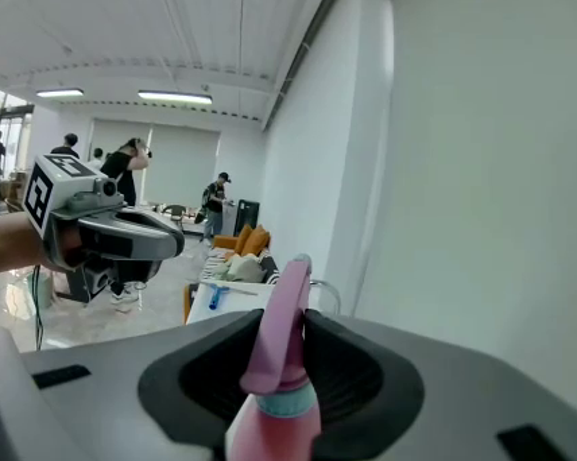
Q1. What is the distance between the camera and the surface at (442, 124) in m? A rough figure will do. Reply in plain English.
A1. From the viewpoint of this photo, the surface at (442, 124) is 0.5 m away.

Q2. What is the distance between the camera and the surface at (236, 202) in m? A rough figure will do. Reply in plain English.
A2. From the viewpoint of this photo, the surface at (236, 202) is 3.9 m away.

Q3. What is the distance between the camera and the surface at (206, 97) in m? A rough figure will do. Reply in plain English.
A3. From the viewpoint of this photo, the surface at (206, 97) is 2.5 m away.

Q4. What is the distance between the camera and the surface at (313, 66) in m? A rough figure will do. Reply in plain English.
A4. From the viewpoint of this photo, the surface at (313, 66) is 1.3 m away.

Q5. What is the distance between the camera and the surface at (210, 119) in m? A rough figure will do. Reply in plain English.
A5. From the viewpoint of this photo, the surface at (210, 119) is 3.5 m away.

